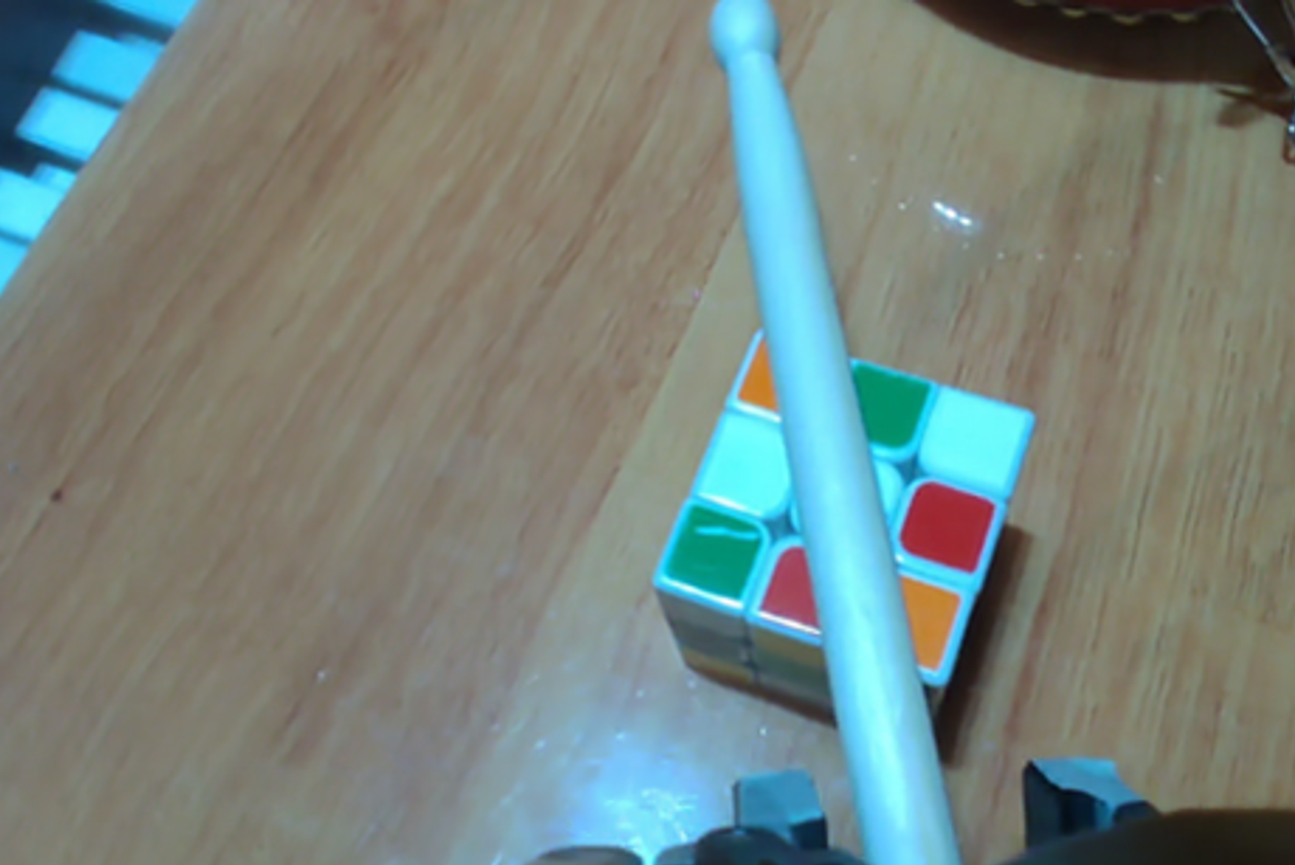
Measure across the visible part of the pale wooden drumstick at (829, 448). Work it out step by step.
Physical size ≈ 1.4 cm
Endpoints: (789, 457), (866, 440)
Apparent size = sqrt((866 - 789)^2 + (457 - 440)^2) = 79 px
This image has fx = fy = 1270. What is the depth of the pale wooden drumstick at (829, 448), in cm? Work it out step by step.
Distance from the camera = focal length * physical size / apparent size = 1270 * 1.4 / 79 = 22.5 cm
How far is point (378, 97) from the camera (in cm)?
33.7
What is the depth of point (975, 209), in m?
0.313
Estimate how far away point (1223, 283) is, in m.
0.301
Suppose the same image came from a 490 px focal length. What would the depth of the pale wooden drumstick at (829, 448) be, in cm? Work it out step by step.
Distance from the camera = focal length * physical size / apparent size = 490 * 1.4 / 79 = 8.7 cm
